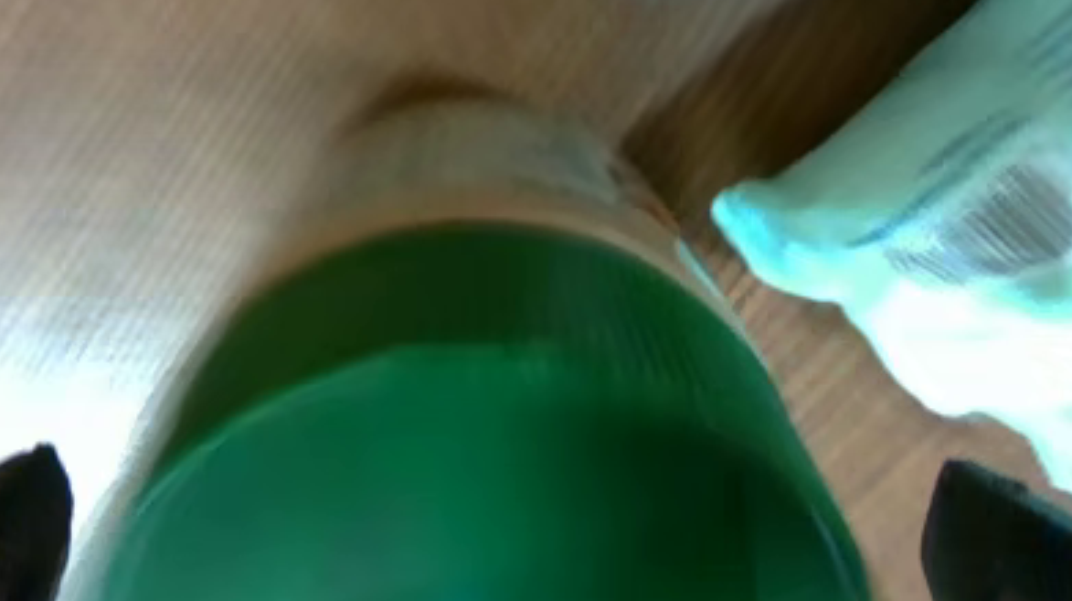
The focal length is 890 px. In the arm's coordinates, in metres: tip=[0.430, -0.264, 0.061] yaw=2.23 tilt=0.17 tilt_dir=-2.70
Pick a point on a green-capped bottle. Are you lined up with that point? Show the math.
Green-capped bottle: at (478, 465)
Going straight down, the gripper lands at: (484, 283)
Offset right in the picture ≈ -0.002 m
Offset up in the picture ≈ 0.020 m, ignoring height (the point only appears below the landing spot because of the viewpoint)
Picture right, in the arm's axes = (cos(yaw), sin(yaw)) = (cos(2.23), sin(2.23)) = (-0.612, 0.790)
Picture up, in the arm's axes = (-sin(yaw), cos(yaw)) = (-0.790, -0.612)
Move = offset right · picture right + offset up · picture up = -0.002 · (-0.612, 0.790) + 0.020 · (-0.790, -0.612) = (-0.015, -0.014) m
New position = tip + move = (0.430, -0.264) + (-0.015, -0.014) = (0.415, -0.278) m
Length of the move = √((-0.015)² + (-0.014)²) = 0.021 m
Lined up (within 0.02 m)? 0.021 ≥ 0.02, so no
